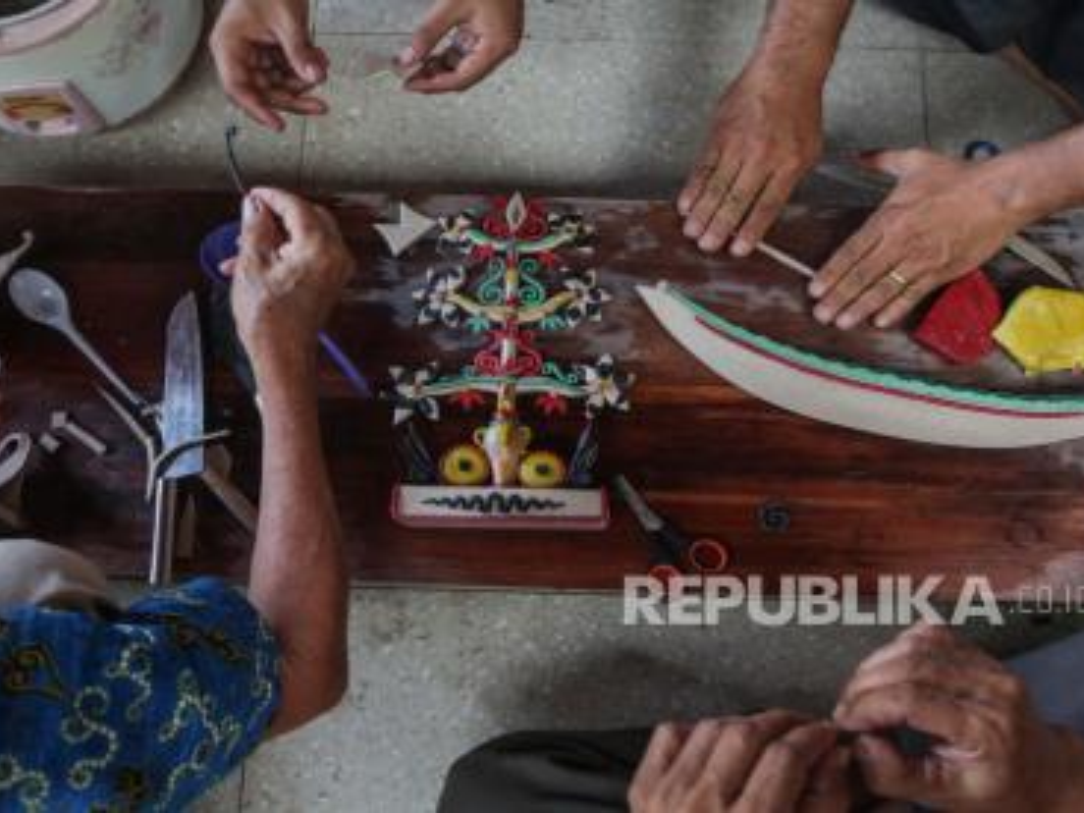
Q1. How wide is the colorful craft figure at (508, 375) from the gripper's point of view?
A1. Around 0.20 metres

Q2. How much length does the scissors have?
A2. Around 0.11 metres

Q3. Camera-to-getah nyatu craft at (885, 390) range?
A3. Around 1.53 metres

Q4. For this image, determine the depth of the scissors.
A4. Around 1.50 metres

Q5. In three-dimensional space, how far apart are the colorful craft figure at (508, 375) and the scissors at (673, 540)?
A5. Around 0.20 metres

